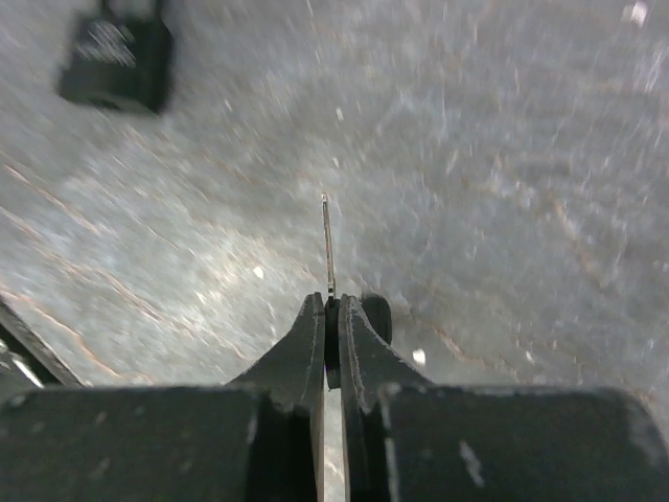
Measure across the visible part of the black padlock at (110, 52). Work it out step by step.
Real span ~ 5.0 cm
Opposite edges: (73, 49), (170, 58)
Span in the image = sqrt((170 - 73)**2 + (58 - 49)**2) = 97 px
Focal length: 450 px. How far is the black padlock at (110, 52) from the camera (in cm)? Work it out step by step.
Depth = focal length * real span / span in the image = 450 * 5.0 / 97 = 23.2 cm
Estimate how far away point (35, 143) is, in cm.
27.3
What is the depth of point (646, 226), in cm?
22.0
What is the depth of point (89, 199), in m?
0.267
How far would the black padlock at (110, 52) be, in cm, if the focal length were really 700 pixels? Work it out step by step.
Depth = focal length * real span / span in the image = 700 * 5.0 / 97 = 36.1 cm
